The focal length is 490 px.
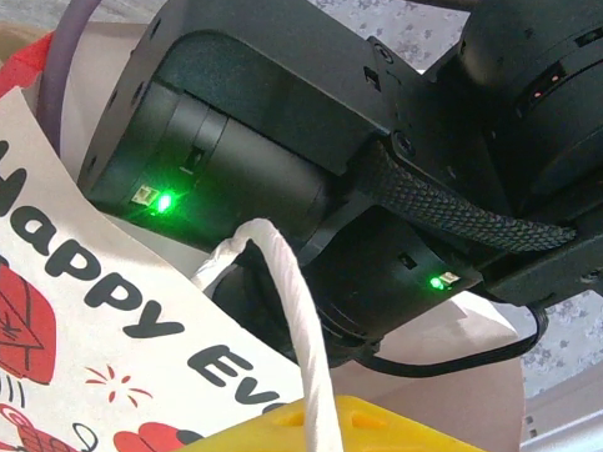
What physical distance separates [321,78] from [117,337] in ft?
0.343

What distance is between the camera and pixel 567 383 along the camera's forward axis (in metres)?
0.368

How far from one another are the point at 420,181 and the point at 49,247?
0.342 ft

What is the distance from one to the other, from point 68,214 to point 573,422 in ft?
1.239

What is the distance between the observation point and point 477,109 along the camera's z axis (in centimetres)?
13.5

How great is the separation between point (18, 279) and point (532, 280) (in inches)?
5.87

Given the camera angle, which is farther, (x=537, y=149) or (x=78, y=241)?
(x=78, y=241)

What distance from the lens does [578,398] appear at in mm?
352

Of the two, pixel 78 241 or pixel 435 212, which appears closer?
pixel 435 212

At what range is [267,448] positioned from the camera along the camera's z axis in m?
0.070

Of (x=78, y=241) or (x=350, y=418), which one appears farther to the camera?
(x=78, y=241)

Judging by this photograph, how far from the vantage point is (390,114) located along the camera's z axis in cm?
11.9

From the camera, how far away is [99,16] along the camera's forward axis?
56.7cm

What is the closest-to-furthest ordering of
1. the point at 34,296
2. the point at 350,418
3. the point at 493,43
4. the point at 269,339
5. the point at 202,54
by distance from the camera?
the point at 350,418 → the point at 202,54 → the point at 493,43 → the point at 34,296 → the point at 269,339

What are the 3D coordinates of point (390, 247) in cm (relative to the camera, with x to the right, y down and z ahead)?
(2.6, 0.6, 14.3)

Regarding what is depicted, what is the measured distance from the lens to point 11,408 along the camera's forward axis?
0.676 feet

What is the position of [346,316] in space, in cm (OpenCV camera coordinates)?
(1.5, 3.0, 16.2)

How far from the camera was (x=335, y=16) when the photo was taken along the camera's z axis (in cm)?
87.5

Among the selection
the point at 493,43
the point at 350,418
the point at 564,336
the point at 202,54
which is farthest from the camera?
the point at 564,336

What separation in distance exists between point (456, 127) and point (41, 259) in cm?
12.6

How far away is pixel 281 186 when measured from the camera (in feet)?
0.401

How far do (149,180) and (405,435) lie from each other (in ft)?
0.259

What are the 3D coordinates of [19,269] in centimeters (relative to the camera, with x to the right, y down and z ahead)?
(-8.5, 1.3, 15.0)
